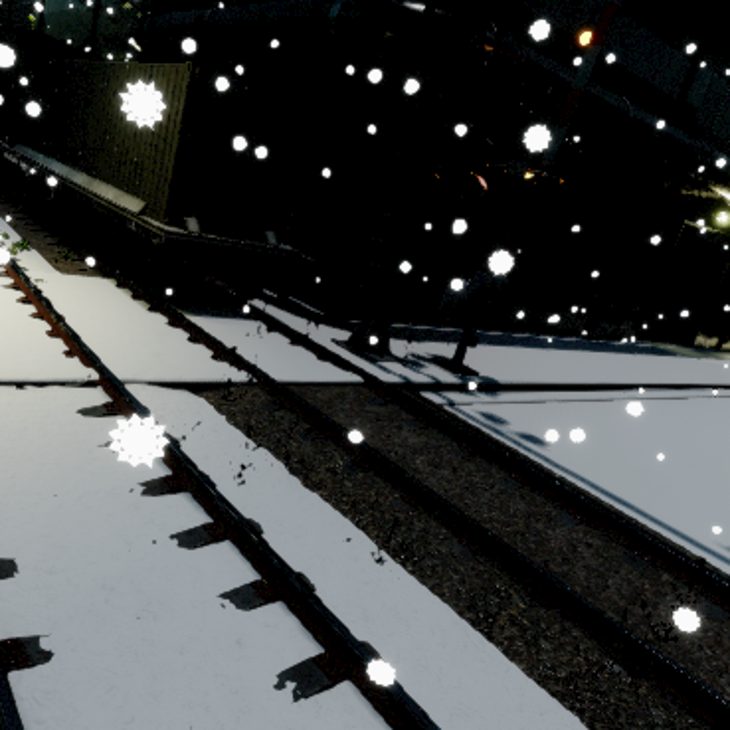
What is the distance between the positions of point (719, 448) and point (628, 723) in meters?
10.5

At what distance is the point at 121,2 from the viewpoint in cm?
2446

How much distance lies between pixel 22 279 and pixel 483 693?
30.8 feet

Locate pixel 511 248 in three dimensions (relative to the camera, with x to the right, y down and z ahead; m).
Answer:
(2.56, -2.09, 12.03)

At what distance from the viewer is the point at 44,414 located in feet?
20.3

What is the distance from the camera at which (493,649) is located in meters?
5.08

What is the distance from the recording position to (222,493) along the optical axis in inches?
227

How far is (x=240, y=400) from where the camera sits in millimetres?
8296

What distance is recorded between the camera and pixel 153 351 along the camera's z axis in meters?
8.87

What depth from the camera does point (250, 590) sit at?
4.55 m

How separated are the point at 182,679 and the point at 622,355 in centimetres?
1944

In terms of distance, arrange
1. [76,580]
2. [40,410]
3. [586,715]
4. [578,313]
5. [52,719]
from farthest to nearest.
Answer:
1. [578,313]
2. [40,410]
3. [586,715]
4. [76,580]
5. [52,719]

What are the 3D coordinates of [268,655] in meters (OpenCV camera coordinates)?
(-0.65, 1.92, 4.06)

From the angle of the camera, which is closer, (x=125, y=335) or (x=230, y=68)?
(x=125, y=335)

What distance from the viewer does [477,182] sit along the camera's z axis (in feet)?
37.5

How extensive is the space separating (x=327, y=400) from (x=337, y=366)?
161cm

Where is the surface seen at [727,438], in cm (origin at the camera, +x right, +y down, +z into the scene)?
(771, 163, 1488)

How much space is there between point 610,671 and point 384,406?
16.7 ft

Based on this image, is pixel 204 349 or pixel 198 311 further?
pixel 198 311

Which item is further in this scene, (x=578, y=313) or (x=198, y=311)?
(x=578, y=313)

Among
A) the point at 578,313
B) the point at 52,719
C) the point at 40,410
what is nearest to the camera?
the point at 52,719

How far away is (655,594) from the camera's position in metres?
6.69

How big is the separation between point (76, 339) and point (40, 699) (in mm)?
5622
